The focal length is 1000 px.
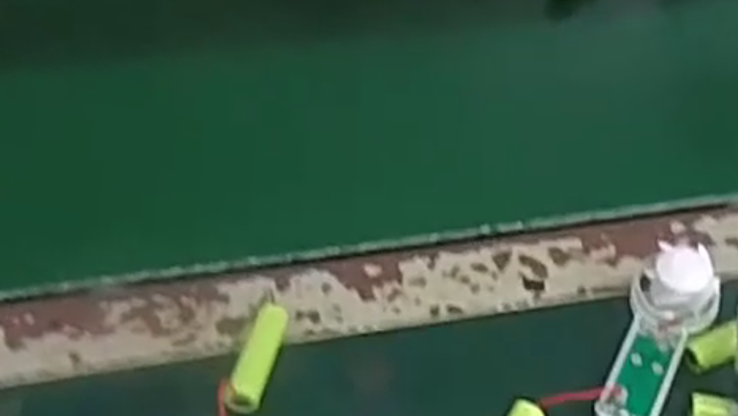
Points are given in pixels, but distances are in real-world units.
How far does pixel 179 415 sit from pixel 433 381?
0.364 ft

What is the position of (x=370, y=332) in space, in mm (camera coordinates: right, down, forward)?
(1, 58, 476)

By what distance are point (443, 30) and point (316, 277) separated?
0.224 metres

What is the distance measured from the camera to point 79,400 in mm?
463

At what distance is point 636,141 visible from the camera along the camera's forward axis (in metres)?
0.614

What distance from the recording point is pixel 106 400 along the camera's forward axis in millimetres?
461

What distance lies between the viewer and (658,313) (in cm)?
44.9

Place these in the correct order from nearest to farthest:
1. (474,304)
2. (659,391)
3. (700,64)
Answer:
(659,391) → (474,304) → (700,64)

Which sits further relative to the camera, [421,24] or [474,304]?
[421,24]

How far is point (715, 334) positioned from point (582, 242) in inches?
3.29

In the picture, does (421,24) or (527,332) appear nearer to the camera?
(527,332)

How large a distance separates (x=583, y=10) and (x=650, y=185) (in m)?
0.123

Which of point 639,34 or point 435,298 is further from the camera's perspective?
point 639,34

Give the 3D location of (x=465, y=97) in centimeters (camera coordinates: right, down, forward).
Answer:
(6.2, -7.1, 63.7)

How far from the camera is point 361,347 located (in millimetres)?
472

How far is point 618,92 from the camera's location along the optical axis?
0.620 meters

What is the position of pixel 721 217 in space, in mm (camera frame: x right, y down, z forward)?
(182, 5, 504)

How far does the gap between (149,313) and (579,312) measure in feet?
0.662

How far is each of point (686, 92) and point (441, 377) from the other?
26.9 cm

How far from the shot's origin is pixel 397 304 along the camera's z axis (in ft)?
1.587

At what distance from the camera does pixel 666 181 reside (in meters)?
0.608

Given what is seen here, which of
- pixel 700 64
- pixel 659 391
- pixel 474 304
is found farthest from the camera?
pixel 700 64

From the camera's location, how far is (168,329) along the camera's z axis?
48.2 centimetres
